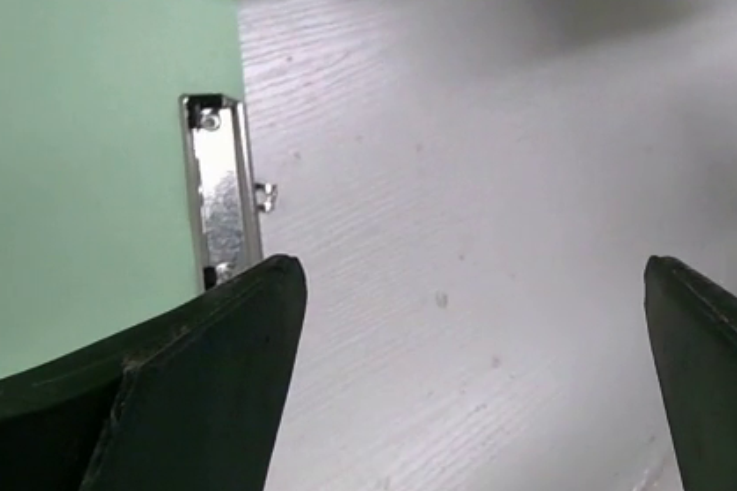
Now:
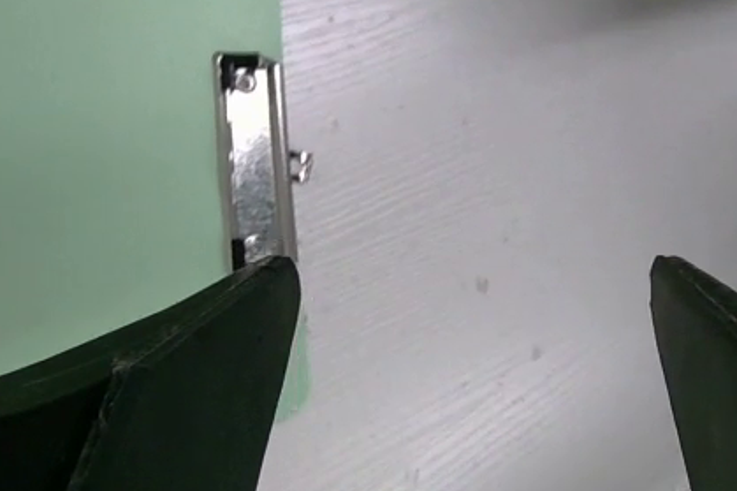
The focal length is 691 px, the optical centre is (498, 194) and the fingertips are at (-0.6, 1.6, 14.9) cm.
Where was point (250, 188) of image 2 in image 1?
[219, 219]
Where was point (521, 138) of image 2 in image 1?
[473, 161]
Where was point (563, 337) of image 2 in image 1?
[522, 345]
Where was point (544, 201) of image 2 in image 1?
[498, 219]
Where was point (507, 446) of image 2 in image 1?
[472, 450]
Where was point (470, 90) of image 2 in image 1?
[423, 119]
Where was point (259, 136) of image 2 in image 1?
[225, 171]
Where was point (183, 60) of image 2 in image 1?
[151, 103]
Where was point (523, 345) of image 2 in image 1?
[483, 355]
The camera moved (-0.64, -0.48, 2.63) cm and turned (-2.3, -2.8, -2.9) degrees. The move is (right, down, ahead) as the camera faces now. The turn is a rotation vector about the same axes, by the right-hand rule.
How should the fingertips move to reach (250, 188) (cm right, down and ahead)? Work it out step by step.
In image 1: (219, 219)
Lens distortion: small
With the camera's turn undone = (219, 219) rotated by (2.3, 2.8, 2.9) degrees = (257, 178)
Disparity in y = 178 - 188 = -10 px
Pixels from centre = 178 - 194 = -16 px
Depth = (focal length * move down - pixels from centre * move ahead) / disparity = (691 * (-0.48) - (-16) * 2.63) / (-10) = (-331.68 - (-42.08)) / (-10) = -289.6 / (-10) = 29.0 cm
Right of the camera = (x - centre x) * depth / focal length = (250 - 498) * 29.0 / 691 = -10.4 cm
Down from the camera = (y - centre y) * depth / focal length = (188 - 194) * 29.0 / 691 = -0.3 cm
Offset = (right, down, depth) - fingertips = (-10.4, -0.3, 29.0) - (-0.6, 1.6, 14.9) = (-9.8, -1.9, 14.1) cm
Between the fingers? no
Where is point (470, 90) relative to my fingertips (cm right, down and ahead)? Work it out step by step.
In image 1: (423, 119)
Lens distortion: small
With the camera's turn undone = (423, 119) rotated by (2.3, 2.8, 2.9) degrees = (461, 88)
Disparity in x = 461 - 470 = -9 px, too small to triangulate
Estimated depth ≈ 36.0 cm
Right of the camera = (x - centre x) * depth / focal length = (470 - 498) * 36.0 / 691 = -1.5 cm
Down from the camera = (y - centre y) * depth / focal length = (90 - 194) * 36.0 / 691 = -5.4 cm
Offset = (right, down, depth) - fingertips = (-1.5, -5.4, 36.0) - (-0.6, 1.6, 14.9) = (-0.9, -7.0, 21.1) cm
Between the fingers? no
